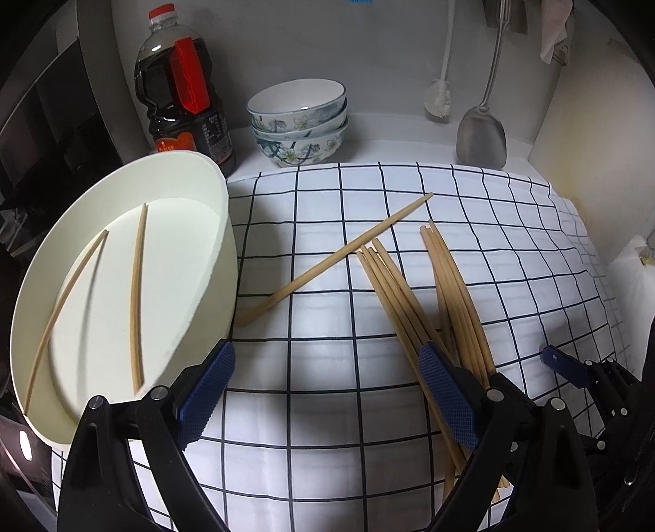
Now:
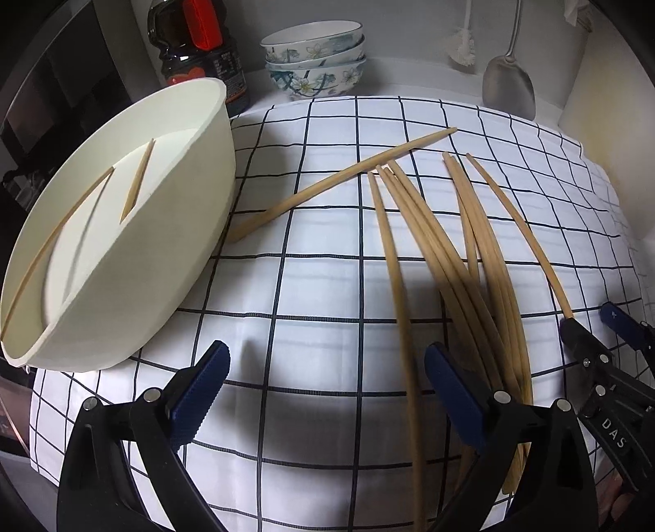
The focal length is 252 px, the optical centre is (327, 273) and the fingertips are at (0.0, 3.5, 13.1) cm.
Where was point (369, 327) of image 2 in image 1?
[365, 394]
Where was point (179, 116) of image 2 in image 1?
[172, 185]
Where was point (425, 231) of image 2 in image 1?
[404, 307]
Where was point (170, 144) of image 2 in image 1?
[165, 213]
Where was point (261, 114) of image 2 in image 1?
[250, 183]
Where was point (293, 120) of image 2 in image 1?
[282, 193]
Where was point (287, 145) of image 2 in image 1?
[279, 223]
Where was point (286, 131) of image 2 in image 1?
[276, 206]
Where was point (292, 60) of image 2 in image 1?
[279, 130]
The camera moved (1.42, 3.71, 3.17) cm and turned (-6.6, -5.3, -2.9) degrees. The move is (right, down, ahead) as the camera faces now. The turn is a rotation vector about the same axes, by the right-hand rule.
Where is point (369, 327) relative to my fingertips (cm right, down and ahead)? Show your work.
In image 1: (365, 394)
Lens distortion: too large to triangulate
Depth by eye ≈ 13.0 cm
Right of the camera = (x − centre x) × depth ÷ focal length = (369 − 327) × 13.0 ÷ 252 = 2.2 cm
Down from the camera = (y − centre y) × depth ÷ focal length = (327 − 273) × 13.0 ÷ 252 = 2.8 cm
From the fingertips = (right, down, depth) − fingertips = (2.2, 2.8, 13.0) − (0.0, 3.5, 13.1) = (2.2, -0.7, -0.1) cm
Between the fingers? maybe
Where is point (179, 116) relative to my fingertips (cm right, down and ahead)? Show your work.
In image 1: (172, 185)
Lens distortion: too large to triangulate
Depth by eye ≈ 19.7 cm
Right of the camera ≈ -16.0 cm
Down from the camera ≈ -16.9 cm
From the fingertips = (right, down, depth) − fingertips = (-16.0, -16.9, 19.7) − (0.0, 3.5, 13.1) = (-16.0, -20.4, 6.6) cm
Between the fingers? no
